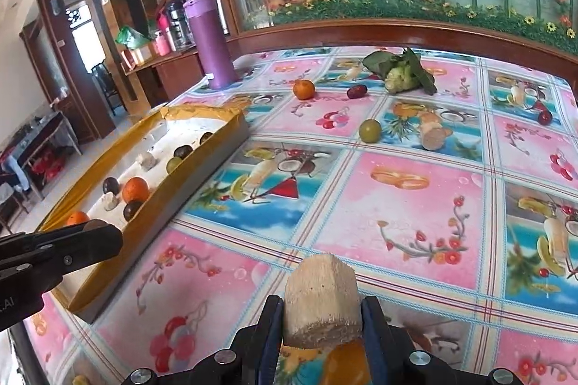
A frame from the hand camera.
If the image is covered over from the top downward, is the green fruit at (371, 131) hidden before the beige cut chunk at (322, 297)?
Yes.
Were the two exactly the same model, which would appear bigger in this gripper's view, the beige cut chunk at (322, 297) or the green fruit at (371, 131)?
The beige cut chunk.
